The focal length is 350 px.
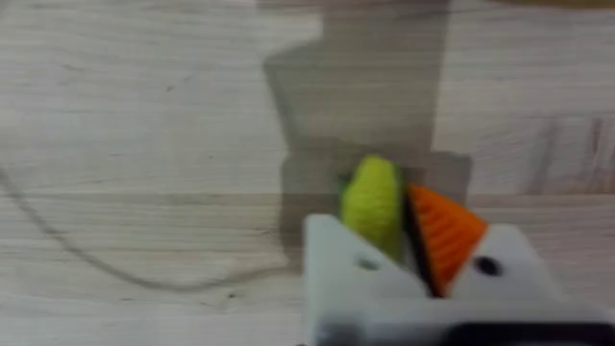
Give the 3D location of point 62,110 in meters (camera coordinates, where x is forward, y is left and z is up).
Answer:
(0.174, 0.120, 0.033)

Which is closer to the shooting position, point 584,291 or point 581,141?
point 581,141

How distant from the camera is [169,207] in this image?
7.85 inches

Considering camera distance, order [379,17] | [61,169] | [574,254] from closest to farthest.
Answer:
[379,17] < [61,169] < [574,254]

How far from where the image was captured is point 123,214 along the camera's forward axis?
0.657 ft

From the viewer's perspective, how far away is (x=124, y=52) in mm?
163

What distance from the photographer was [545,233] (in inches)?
8.59

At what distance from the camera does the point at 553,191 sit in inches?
8.07

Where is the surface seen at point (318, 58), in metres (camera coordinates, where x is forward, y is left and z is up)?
(0.168, -0.007, 0.057)

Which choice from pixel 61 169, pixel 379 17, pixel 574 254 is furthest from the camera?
pixel 574 254

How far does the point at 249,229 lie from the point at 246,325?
0.079m

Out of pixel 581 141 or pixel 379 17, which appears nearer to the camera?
pixel 379 17

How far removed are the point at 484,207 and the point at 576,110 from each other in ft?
0.225

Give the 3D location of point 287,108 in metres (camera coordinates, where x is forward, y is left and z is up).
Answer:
(0.178, 0.009, 0.035)

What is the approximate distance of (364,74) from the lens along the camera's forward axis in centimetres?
17.2

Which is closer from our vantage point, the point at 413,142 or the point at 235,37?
the point at 235,37

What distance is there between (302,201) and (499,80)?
12.0 cm

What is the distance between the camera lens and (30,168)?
0.612ft

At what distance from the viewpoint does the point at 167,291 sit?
226 mm

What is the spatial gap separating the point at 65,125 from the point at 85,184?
0.109 ft

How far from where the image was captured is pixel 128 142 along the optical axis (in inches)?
7.18

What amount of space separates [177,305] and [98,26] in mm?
170
